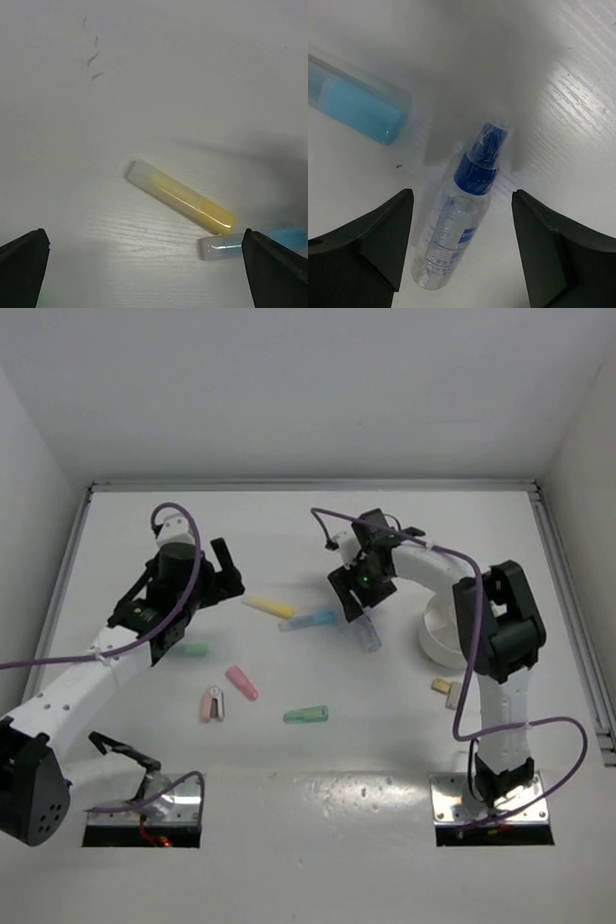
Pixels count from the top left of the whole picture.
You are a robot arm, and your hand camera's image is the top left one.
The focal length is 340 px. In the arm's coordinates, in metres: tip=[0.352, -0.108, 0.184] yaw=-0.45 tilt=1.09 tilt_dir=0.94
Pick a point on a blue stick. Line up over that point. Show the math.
Blue stick: pixel (228, 246)
Spot straight below the gripper: (91, 251)
Error right in the image ≈ 0.138 m
Error up in the image ≈ 0.004 m
Image right, in the arm's axes = (cos(yaw), sin(yaw)) = (cos(-0.45), sin(-0.45)) = (0.900, -0.435)
Image up, in the arm's axes = (-sin(yaw), cos(yaw)) = (0.435, 0.900)
Move = error right × image right + error up × image up = 0.138 × (0.900, -0.435) + 0.004 × (0.435, 0.900) = (0.126, -0.056) m
New position = tip + move = (0.352, -0.108) + (0.126, -0.056) = (0.478, -0.164) m
Length of the move = √(0.126² + (-0.056)²) = 0.138 m
Lined up before the move (within 0.02 m)? 0.138 ≥ 0.02, so no
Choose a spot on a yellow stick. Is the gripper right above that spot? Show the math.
Yellow stick: pixel (181, 195)
Spot straight below the gripper: (91, 251)
Error right in the image ≈ 0.083 m
Error up in the image ≈ 0.053 m
Image right, in the arm's axes = (cos(yaw), sin(yaw)) = (cos(-0.45), sin(-0.45)) = (0.900, -0.435)
Image up, in the arm's axes = (-sin(yaw), cos(yaw)) = (0.435, 0.900)
Move = error right × image right + error up × image up = 0.083 × (0.900, -0.435) + 0.053 × (0.435, 0.900) = (0.098, 0.012) m
New position = tip + move = (0.352, -0.108) + (0.098, 0.012) = (0.450, -0.096) m
Length of the move = √(0.098² + 0.012²) = 0.099 m
Lined up (within 0.02 m)? 0.099 ≥ 0.02, so no
